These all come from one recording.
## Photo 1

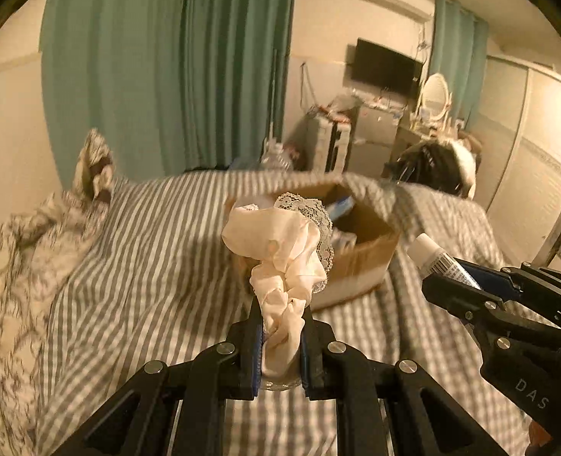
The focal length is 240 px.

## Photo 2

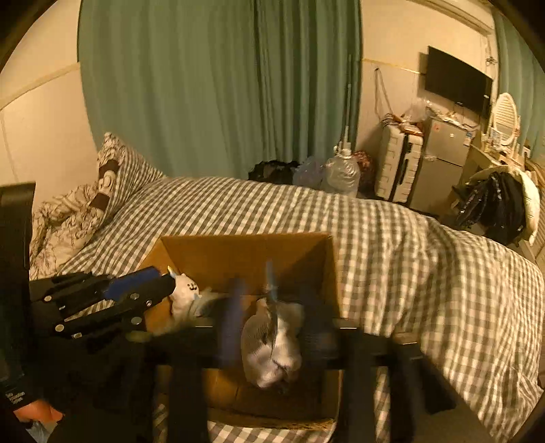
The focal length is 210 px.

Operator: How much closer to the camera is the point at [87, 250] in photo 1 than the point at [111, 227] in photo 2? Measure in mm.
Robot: 79 millimeters
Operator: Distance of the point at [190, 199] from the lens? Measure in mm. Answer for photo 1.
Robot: 528 millimeters
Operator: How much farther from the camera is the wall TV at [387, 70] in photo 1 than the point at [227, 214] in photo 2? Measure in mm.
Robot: 1272 millimeters
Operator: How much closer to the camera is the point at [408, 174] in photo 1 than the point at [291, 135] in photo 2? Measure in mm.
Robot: 656 millimeters
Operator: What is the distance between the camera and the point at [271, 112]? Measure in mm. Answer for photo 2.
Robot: 1821 millimeters
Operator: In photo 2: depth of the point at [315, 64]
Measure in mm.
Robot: 1406 millimeters
